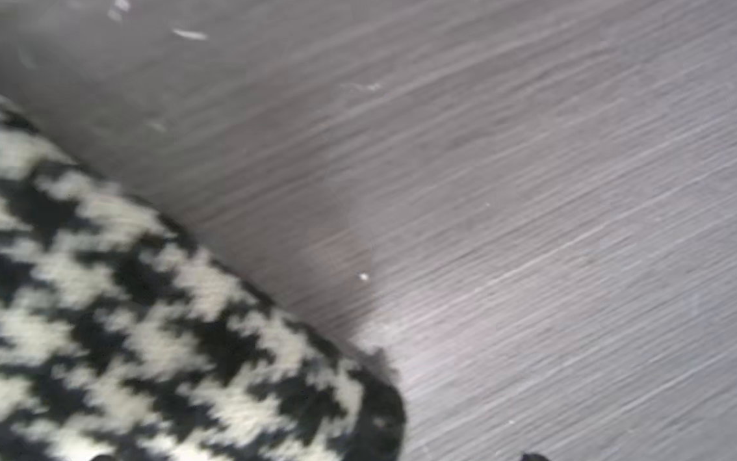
<question>what depth is point column 670, row 71 at</question>
<answer>approx. 151mm</answer>
<question>Is it point column 179, row 281 or point column 448, row 366 that's farther from the camera?</question>
<answer>point column 448, row 366</answer>
<question>Tell me the distance from the viewpoint to point column 204, row 36.</question>
<answer>approx. 112mm</answer>
<question>Work out how far point column 427, row 153 is from the camera's viewpoint.</question>
<answer>approx. 133mm</answer>
